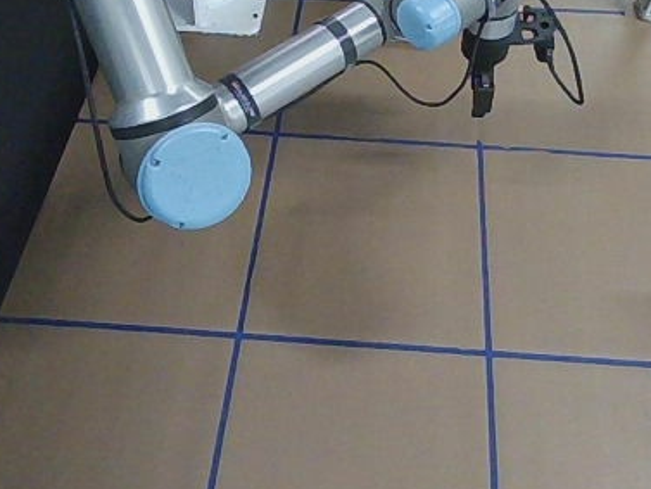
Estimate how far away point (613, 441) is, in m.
0.932
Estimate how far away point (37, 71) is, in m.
1.275
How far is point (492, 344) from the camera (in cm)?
101.6
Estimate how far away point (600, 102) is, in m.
1.302
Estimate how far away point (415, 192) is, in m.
1.180
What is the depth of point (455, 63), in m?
1.360
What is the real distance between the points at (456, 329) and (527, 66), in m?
0.608
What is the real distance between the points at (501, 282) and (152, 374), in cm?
58.0
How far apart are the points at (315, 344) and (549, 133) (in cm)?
61.5
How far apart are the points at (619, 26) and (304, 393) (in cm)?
103.9
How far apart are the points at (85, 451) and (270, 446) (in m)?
0.268
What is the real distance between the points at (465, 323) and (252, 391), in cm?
35.0
